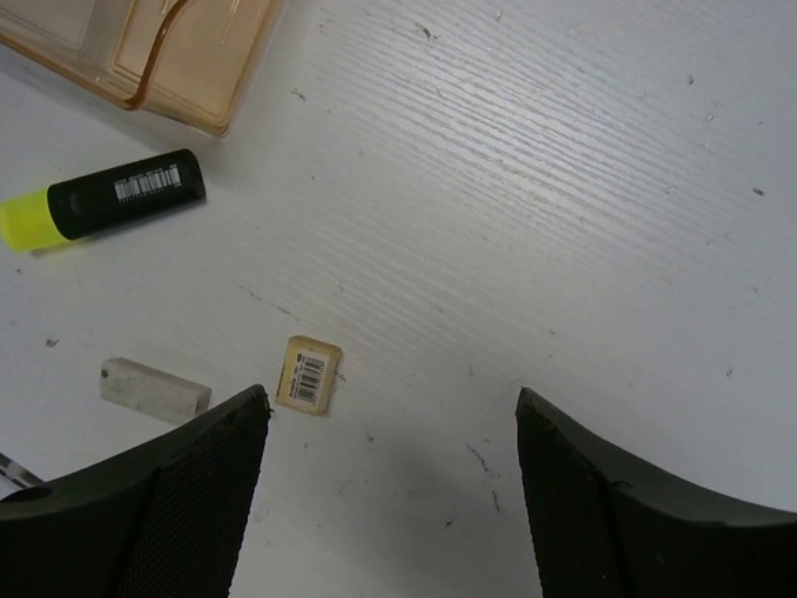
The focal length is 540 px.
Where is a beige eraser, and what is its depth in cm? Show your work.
Pixel: (310, 358)
Endpoints: (298, 409), (317, 340)
Size in pixels = sqrt((317 - 298)**2 + (409 - 340)**2) = 72 px
Actual size ~ 3.3 cm
Depth = focal length * actual size / size in pixels = 540 * 3.3 / 72 = 24.8 cm
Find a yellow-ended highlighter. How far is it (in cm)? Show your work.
Pixel: (72, 210)
Endpoints: (91, 174), (108, 228)
Size in pixels = sqrt((108 - 91)**2 + (228 - 174)**2) = 57 px
Actual size ~ 2.6 cm
Depth = focal length * actual size / size in pixels = 540 * 2.6 / 57 = 24.6 cm
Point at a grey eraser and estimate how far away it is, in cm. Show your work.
Pixel: (135, 386)
Endpoints: (145, 414), (160, 371)
Size in pixels = sqrt((160 - 145)**2 + (414 - 371)**2) = 46 px
Actual size ~ 2.2 cm
Depth = focal length * actual size / size in pixels = 540 * 2.2 / 46 = 25.8 cm
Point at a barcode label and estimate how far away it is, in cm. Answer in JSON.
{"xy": [152, 182], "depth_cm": 24.7}
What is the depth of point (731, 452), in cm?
22.9
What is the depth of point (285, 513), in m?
0.272
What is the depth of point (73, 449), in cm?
29.1
